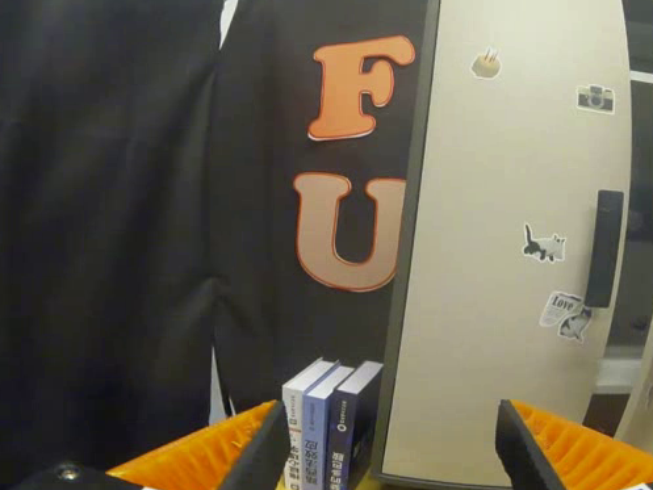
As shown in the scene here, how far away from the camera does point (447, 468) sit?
50.1 centimetres

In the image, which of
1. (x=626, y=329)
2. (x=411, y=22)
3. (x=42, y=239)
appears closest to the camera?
(x=626, y=329)

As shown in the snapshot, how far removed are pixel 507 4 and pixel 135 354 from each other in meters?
1.08

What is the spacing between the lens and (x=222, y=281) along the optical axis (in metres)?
1.14

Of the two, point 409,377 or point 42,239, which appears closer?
point 409,377

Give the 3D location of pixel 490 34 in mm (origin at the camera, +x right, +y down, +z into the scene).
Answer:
(198, -298, 434)

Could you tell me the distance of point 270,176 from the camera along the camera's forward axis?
1.09m

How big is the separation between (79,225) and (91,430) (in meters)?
0.51

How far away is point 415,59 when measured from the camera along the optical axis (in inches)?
36.86

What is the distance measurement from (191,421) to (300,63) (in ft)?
3.83

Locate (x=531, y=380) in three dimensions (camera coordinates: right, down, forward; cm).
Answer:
(24.3, 19.7, 45.1)

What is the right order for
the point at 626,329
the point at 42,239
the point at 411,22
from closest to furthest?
1. the point at 626,329
2. the point at 42,239
3. the point at 411,22

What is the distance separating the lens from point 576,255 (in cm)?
42.0

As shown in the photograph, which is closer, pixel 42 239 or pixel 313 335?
pixel 42 239

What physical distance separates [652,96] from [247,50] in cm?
105.4

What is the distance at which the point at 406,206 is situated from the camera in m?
0.48

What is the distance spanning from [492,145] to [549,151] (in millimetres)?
70

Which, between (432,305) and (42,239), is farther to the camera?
(42,239)

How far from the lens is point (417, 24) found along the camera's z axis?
0.94 meters

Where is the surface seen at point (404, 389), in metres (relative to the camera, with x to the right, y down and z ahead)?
(0.092, 0.212, 0.505)

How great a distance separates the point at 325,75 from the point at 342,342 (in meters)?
0.80

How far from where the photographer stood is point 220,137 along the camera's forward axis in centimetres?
110.2

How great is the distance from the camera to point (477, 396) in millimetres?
476
